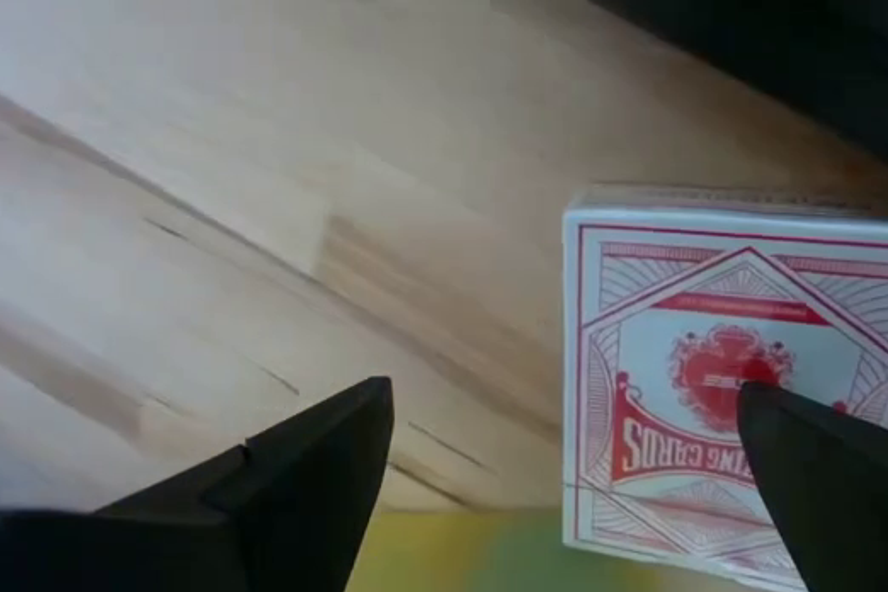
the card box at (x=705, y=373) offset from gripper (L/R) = right: 2.9 cm
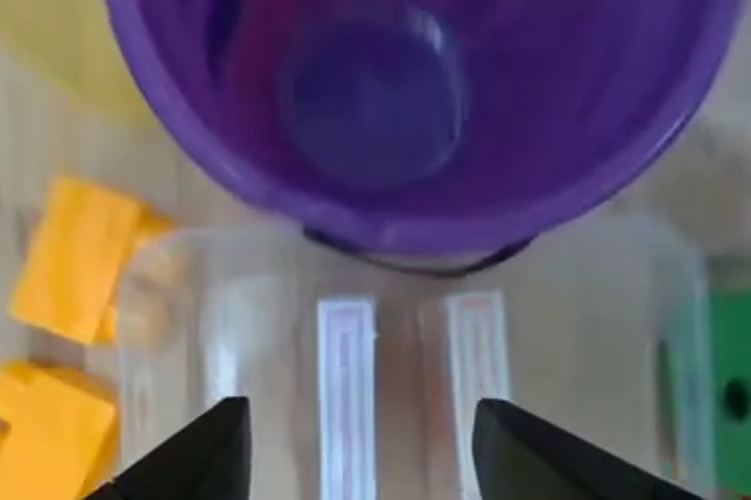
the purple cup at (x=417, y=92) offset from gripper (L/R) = right: 3.7 cm
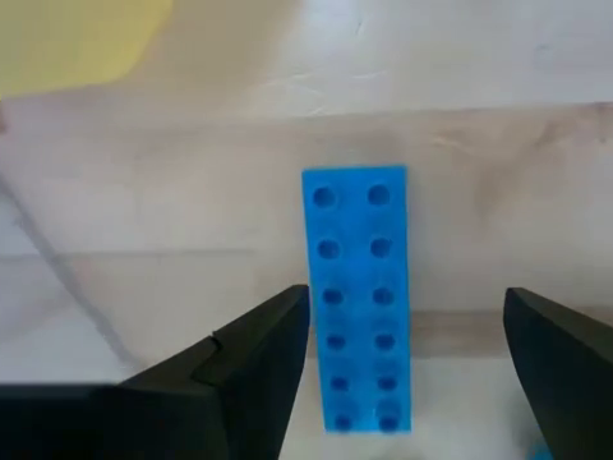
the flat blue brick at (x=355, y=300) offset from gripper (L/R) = left: 1.5 cm
